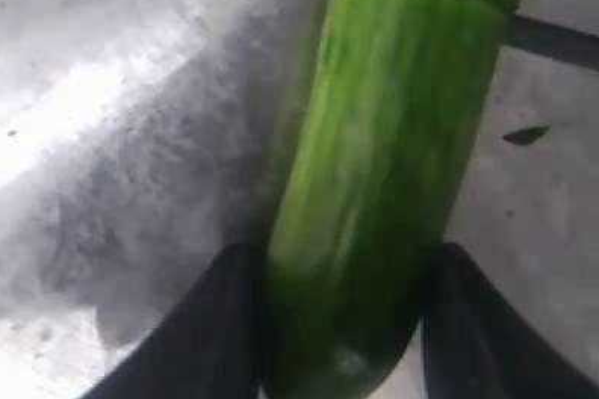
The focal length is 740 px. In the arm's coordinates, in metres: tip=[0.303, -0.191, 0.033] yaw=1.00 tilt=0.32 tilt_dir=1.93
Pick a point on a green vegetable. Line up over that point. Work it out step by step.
Green vegetable: at (380, 182)
Going straight down, the gripper lands at: (341, 299)
Error right in the image ~ 0.001 m
Error up in the image ~ 0.023 m
Image right, in the arm's axes = (cos(yaw), sin(yaw)) = (cos(1.00), sin(1.00)) = (0.540, 0.841)
Image up, in the arm's axes = (-sin(yaw), cos(yaw)) = (-0.841, 0.540)
Move = error right * image right + error up * image up = 0.001 * (0.540, 0.841) + 0.023 * (-0.841, 0.540) = (-0.019, 0.013) m
Target = tip + move = (0.303, -0.191) + (-0.019, 0.013) = (0.284, -0.178) m
Length of the move = sqrt((-0.019)**2 + 0.013**2) = 0.023 m
Lined up already (within 0.02 m)? 0.023 >= 0.02, so no
